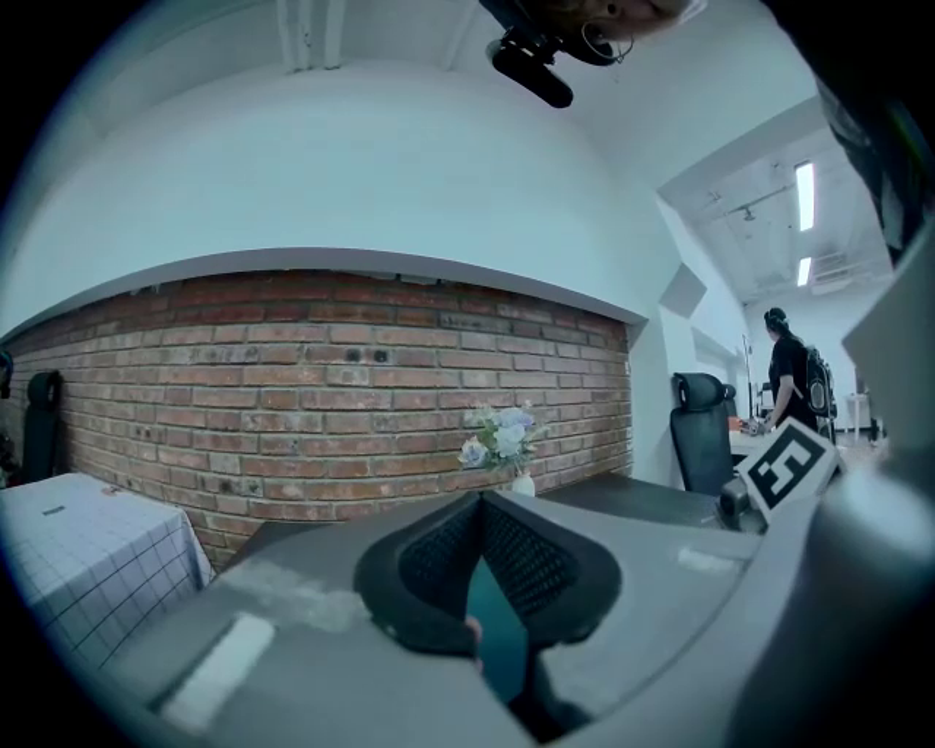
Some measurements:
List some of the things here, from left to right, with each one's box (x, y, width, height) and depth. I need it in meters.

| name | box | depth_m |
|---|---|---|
| flower bouquet | [459, 406, 86, 78] | 0.471 |
| white vase | [511, 472, 25, 25] | 0.527 |

